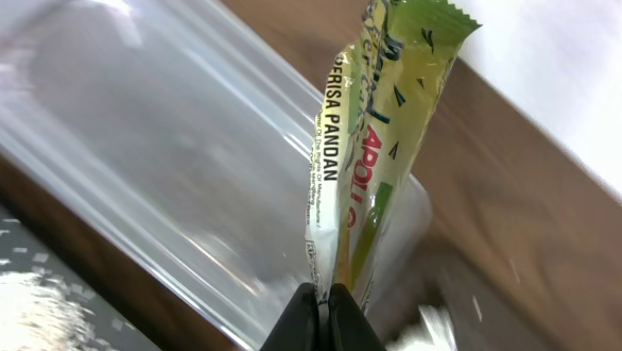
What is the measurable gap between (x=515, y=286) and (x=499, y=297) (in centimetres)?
2.1

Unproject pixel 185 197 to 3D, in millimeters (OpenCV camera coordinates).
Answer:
(-101, 18, 279)

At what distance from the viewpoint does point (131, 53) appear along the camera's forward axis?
0.289 metres

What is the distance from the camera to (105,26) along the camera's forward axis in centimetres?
29.0

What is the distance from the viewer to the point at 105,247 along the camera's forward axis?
0.874 ft

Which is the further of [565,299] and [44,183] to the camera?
[565,299]

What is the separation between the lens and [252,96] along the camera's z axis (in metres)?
0.300

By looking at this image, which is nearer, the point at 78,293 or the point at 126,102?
the point at 78,293

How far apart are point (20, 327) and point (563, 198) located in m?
0.474

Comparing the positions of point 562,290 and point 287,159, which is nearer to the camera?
point 287,159

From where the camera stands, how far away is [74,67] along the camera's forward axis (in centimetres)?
28.1

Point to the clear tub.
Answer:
(158, 156)

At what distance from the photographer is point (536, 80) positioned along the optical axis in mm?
309

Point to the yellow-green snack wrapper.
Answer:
(378,136)

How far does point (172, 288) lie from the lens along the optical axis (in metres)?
0.269

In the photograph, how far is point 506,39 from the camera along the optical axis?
30.2 centimetres

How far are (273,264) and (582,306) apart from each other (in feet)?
0.976

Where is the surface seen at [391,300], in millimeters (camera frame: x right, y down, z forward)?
(68, 106, 291)

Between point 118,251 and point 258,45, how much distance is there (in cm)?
20.7
